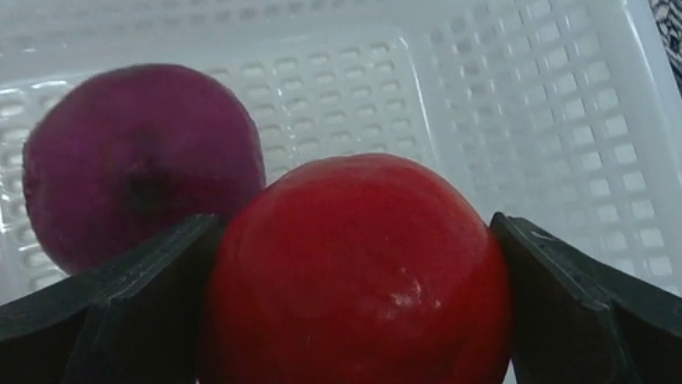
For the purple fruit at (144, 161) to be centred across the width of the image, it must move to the right.
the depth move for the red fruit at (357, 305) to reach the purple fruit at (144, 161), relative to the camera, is farther
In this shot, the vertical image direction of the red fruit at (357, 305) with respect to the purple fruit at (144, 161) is down.
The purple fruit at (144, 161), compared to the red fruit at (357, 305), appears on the left side in the image.
